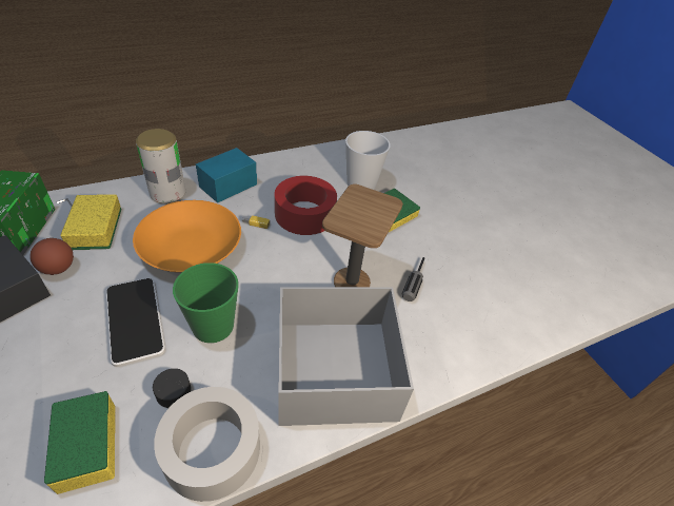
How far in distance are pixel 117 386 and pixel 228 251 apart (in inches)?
10.24

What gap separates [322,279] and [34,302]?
0.43 metres

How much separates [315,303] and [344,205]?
0.15 metres

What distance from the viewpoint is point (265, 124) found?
227.9 centimetres

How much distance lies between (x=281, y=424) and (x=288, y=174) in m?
0.53

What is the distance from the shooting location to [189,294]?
64.2cm

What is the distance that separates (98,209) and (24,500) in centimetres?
44.6

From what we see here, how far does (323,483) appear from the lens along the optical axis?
1133 mm

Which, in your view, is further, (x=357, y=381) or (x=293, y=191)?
(x=293, y=191)

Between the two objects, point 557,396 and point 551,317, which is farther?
point 557,396

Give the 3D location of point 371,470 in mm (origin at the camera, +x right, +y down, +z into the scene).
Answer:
(87, 555, 1164)

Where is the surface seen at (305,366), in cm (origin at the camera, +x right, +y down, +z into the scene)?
(-4.3, 15.8, 63.5)

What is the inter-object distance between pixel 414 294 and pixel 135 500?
45.9cm

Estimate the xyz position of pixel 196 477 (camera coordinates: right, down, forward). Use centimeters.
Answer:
(-14.9, 23.6, 48.2)

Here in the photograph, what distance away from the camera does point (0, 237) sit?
2.254ft

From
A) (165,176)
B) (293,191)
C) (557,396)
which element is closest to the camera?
(165,176)

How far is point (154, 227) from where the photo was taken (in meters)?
0.78

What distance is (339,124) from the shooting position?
2.34 metres

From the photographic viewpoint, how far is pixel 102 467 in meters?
0.49

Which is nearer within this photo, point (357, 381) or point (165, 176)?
point (357, 381)

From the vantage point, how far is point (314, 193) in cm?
87.1

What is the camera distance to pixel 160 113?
226.7cm

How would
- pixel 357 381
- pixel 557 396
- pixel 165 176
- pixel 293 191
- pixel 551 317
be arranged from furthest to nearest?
pixel 557 396, pixel 293 191, pixel 165 176, pixel 551 317, pixel 357 381
